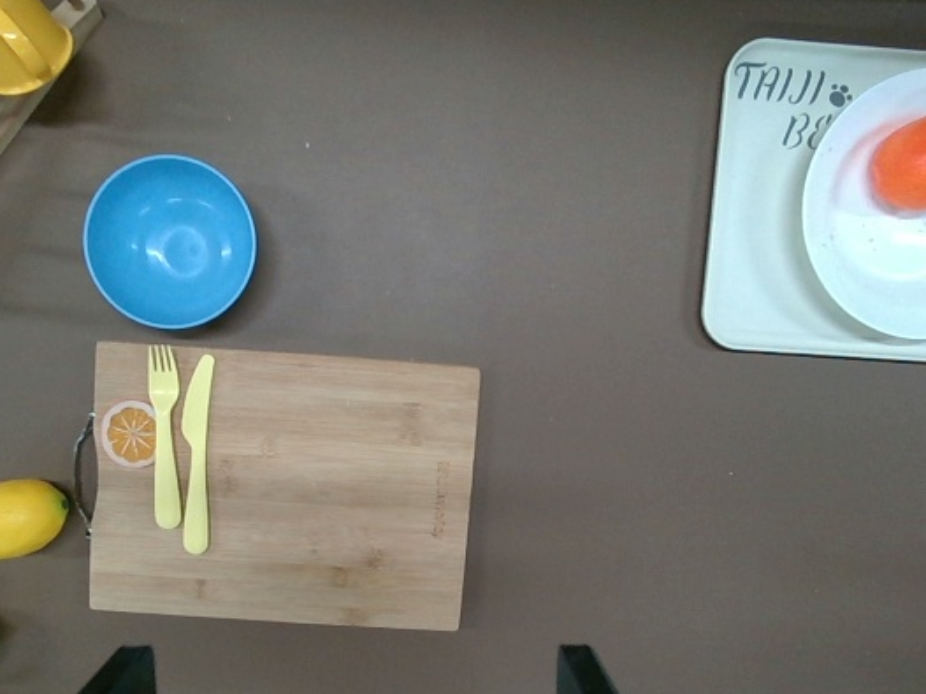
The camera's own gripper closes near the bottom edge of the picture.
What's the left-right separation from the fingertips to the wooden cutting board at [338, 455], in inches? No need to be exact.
2 inches to the left
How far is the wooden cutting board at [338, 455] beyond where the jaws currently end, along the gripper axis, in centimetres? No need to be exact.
about 43 centimetres
